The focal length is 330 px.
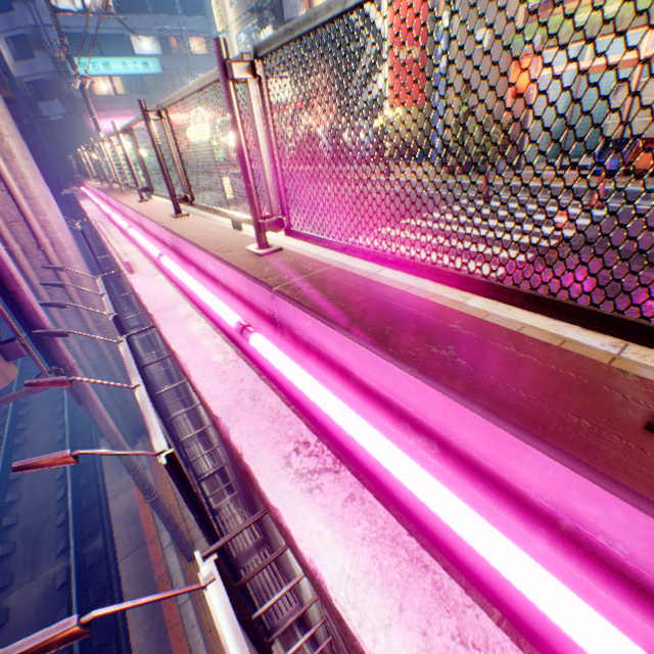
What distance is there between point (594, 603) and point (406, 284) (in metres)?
3.50

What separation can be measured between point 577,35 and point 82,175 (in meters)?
25.1

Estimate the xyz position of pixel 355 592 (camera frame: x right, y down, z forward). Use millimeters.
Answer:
(109, 1031, 1271)

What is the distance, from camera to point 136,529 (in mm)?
8055

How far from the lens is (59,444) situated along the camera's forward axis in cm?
1254

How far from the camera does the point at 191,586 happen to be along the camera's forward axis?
1.81 meters

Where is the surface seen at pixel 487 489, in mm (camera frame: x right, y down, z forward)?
(538, 545, 1094)

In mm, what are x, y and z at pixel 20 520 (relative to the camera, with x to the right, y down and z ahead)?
(-9330, 5903, 9969)

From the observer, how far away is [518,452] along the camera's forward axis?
93 centimetres

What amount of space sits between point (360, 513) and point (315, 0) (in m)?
25.4

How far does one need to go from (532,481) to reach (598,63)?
38.4 ft

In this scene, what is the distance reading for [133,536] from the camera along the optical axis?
792cm

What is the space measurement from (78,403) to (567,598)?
6045 millimetres

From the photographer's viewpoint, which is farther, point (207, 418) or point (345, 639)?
point (207, 418)

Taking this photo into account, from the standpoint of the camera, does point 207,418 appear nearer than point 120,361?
Yes

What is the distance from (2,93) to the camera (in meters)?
15.3

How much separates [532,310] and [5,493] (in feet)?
52.6

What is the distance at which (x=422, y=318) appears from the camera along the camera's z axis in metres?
1.47

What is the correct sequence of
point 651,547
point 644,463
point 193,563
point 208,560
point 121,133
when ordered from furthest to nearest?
point 193,563
point 121,133
point 208,560
point 644,463
point 651,547

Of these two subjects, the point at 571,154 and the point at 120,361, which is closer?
the point at 120,361

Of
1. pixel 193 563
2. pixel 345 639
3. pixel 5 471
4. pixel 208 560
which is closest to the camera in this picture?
pixel 345 639

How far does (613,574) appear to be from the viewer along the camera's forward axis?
835 mm

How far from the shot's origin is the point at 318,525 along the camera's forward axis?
150cm
